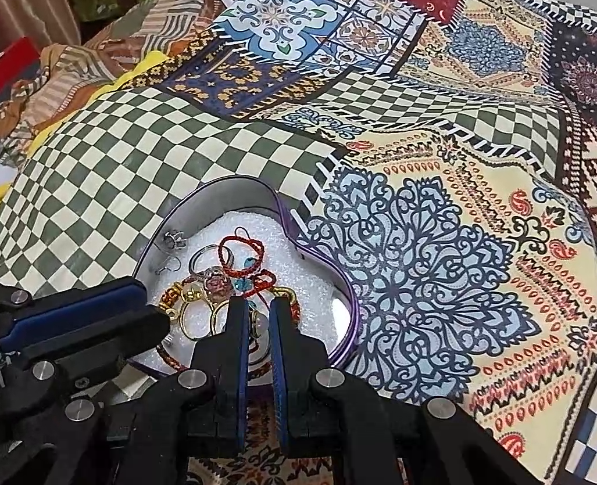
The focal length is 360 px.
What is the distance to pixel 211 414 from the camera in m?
0.071

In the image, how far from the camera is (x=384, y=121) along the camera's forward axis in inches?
9.70

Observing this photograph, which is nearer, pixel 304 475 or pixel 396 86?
pixel 304 475

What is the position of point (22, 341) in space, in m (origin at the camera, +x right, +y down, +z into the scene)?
(-0.089, 0.035, 0.090)

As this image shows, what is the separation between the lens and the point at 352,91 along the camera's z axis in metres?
0.290

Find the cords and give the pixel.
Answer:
(242, 251)

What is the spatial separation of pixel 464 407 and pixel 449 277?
67 mm

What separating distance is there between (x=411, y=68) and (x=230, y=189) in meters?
0.271

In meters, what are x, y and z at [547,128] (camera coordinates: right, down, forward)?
(0.194, -0.082, 0.217)

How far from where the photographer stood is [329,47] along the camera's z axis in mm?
337

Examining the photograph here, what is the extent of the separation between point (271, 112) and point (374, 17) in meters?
0.241

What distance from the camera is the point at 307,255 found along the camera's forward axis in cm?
14.8

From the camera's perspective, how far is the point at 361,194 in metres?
0.183

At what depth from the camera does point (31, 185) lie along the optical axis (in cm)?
21.6

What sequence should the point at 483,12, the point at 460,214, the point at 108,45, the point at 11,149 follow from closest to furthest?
the point at 460,214 → the point at 483,12 → the point at 11,149 → the point at 108,45

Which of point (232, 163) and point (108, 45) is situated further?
point (108, 45)

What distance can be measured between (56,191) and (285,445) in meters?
0.216

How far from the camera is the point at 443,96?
28.5cm
